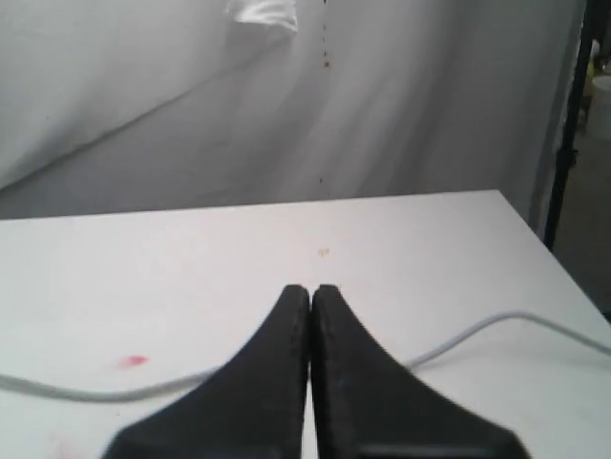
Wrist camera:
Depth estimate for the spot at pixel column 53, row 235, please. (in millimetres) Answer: 668 millimetres
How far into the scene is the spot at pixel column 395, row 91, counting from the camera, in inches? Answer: 37.2 inches
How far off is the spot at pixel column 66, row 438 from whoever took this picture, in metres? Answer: 0.406 metres
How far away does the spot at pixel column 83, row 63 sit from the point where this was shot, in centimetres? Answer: 84.8 centimetres
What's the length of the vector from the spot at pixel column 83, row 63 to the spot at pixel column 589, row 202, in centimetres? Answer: 213.5 centimetres
